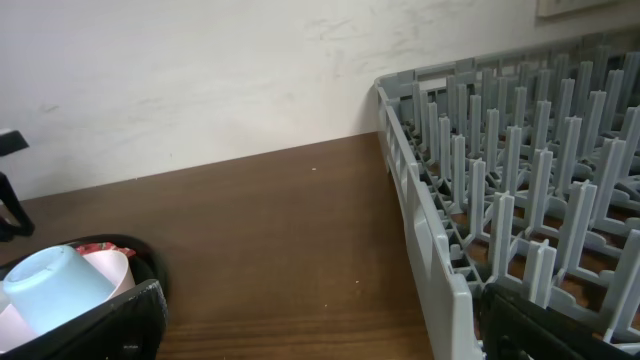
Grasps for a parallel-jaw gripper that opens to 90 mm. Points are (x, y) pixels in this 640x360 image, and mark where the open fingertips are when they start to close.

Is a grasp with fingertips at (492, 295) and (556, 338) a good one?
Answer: No

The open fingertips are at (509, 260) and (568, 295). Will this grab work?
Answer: Yes

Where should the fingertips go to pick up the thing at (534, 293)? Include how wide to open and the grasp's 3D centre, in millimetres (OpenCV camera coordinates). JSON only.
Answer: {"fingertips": [[518, 295], [557, 260]], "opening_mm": 43, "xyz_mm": [145, 65, 211]}

